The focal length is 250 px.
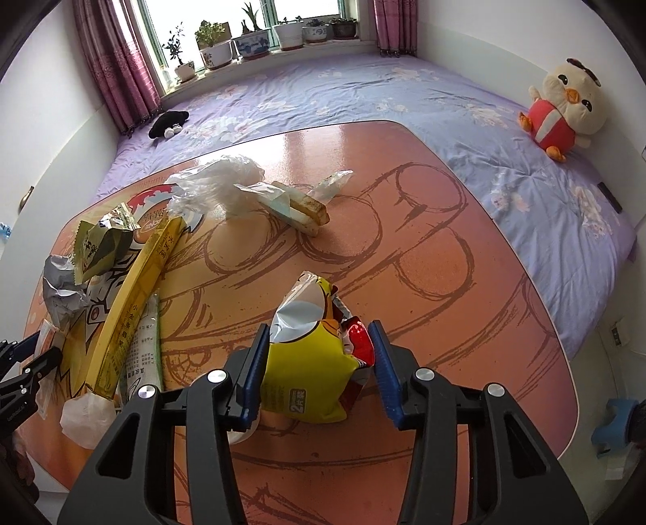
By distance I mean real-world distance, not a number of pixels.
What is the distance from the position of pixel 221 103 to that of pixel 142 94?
56.7cm

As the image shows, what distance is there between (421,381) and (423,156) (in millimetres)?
224

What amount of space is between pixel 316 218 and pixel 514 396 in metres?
0.166

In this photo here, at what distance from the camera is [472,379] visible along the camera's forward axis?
106 mm

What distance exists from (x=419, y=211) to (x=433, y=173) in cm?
6.2

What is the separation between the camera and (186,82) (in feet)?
3.617

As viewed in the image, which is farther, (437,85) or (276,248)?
(437,85)

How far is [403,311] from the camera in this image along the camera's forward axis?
13.4cm

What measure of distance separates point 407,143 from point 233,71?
1568mm

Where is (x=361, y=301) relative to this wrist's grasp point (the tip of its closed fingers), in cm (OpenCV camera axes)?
(2.1, -1.6, 1.0)

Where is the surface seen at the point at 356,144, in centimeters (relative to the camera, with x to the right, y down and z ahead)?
(3.7, -12.9, 24.1)

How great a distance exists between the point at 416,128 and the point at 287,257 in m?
0.801

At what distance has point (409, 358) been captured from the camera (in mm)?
87

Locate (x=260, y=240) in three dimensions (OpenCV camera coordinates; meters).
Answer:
(-0.044, -0.017, 0.172)

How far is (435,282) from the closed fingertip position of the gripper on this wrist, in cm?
7.5

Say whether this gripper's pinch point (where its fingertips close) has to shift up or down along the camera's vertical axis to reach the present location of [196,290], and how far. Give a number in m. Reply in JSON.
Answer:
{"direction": "up", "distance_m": 0.019}

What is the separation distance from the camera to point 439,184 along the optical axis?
7.67 inches

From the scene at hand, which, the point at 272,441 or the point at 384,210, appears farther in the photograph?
the point at 384,210

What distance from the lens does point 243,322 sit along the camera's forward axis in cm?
13.8

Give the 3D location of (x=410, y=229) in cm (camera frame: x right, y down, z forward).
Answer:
(6.2, -2.5, 16.7)

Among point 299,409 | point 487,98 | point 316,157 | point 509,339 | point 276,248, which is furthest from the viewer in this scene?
point 487,98

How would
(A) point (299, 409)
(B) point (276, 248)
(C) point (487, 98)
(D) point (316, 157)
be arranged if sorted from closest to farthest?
(A) point (299, 409) < (B) point (276, 248) < (D) point (316, 157) < (C) point (487, 98)

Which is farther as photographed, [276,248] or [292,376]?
[276,248]

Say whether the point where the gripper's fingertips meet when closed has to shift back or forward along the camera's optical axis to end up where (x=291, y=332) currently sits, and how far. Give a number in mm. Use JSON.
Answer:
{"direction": "back", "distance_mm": 31}

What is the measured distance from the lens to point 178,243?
18.0 cm

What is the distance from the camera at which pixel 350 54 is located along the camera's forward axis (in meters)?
1.270

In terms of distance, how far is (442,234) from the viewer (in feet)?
0.534
